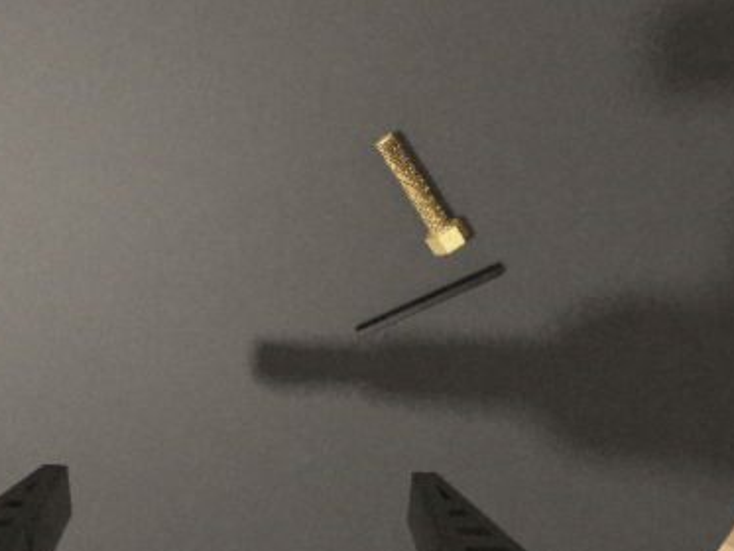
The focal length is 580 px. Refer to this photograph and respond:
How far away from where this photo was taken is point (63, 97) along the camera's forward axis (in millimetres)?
193

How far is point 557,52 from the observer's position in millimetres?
222

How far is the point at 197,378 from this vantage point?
23.0cm

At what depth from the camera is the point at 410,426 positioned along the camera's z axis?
25.1 cm

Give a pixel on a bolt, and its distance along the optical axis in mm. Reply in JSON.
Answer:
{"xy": [422, 199], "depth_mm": 217}

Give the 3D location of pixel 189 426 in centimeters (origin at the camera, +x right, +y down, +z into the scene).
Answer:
(-7.5, 6.3, 23.4)

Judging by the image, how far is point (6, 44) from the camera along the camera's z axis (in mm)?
186

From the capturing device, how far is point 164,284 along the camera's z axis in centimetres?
21.7

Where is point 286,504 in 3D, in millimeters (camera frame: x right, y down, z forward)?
(-37, 101, 252)

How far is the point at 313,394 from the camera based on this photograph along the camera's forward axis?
0.240m

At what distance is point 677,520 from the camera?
28.6cm
